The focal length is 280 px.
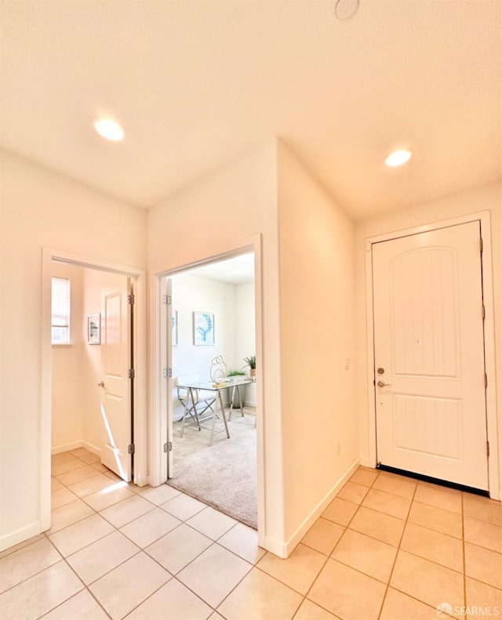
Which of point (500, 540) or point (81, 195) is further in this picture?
point (81, 195)

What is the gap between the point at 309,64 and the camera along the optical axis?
1.38 m

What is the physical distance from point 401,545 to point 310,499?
615 mm

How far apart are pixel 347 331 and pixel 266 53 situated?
7.66 ft

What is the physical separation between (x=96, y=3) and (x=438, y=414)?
11.7 ft

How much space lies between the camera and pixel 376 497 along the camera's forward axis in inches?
94.5

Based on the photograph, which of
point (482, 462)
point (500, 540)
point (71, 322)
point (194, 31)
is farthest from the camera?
point (71, 322)

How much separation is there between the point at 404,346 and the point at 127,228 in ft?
9.83

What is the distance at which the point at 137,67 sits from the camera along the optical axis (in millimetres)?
1383

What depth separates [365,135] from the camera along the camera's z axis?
1.86 metres

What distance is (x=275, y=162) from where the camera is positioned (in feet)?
6.08

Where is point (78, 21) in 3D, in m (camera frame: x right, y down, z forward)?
(-0.74, -1.23, 1.18)

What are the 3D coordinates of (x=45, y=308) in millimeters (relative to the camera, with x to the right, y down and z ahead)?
(-1557, -12, 2105)

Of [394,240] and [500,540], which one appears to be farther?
[394,240]

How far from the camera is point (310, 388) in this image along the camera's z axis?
2.11 m

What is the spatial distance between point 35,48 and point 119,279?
6.18 feet

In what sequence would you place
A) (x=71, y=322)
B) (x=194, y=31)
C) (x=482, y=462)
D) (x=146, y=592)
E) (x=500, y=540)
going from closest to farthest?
(x=194, y=31)
(x=146, y=592)
(x=500, y=540)
(x=482, y=462)
(x=71, y=322)

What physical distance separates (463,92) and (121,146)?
2.15 metres

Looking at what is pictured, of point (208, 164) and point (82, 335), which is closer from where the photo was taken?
point (208, 164)

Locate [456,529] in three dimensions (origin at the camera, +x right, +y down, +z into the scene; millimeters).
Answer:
(1458, 1561, 1972)

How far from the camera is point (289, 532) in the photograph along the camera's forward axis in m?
1.78

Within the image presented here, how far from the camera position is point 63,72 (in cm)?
140

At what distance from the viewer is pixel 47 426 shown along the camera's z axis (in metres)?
2.06
